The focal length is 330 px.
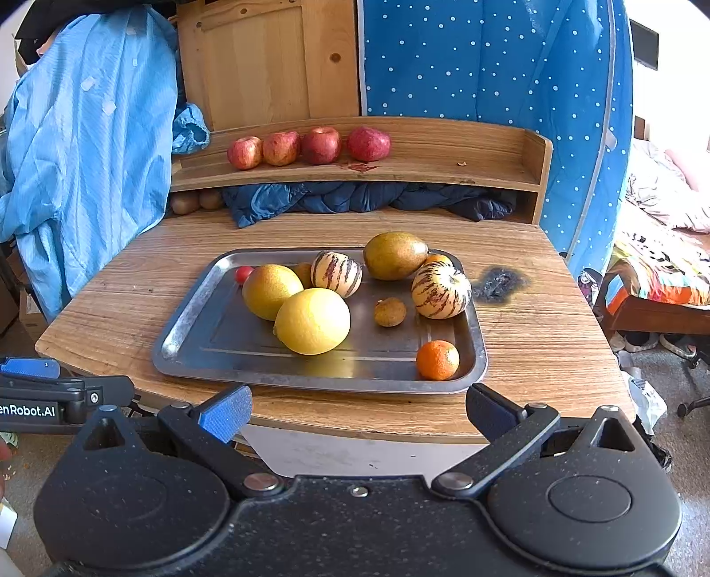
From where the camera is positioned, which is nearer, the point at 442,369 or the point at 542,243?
the point at 442,369

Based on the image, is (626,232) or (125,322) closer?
(125,322)

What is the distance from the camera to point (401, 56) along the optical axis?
0.422 metres

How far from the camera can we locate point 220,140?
1.804ft

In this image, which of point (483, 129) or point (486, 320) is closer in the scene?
point (486, 320)

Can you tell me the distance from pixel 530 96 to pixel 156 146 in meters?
0.659

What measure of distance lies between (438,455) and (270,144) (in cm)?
50.3

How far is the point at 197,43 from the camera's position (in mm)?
432

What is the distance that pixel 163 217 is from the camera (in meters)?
0.560

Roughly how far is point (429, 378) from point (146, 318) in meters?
0.320

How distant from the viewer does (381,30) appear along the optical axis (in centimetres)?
39.8

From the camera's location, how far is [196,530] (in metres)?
0.039

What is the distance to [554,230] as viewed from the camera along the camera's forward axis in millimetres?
562

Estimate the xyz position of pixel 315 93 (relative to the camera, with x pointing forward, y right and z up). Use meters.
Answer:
(0.495, -0.075, 0.374)

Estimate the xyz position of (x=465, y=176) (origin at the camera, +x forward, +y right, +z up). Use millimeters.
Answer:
(446, 158, 191)

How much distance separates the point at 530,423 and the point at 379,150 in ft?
1.602

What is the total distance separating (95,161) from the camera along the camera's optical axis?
376mm
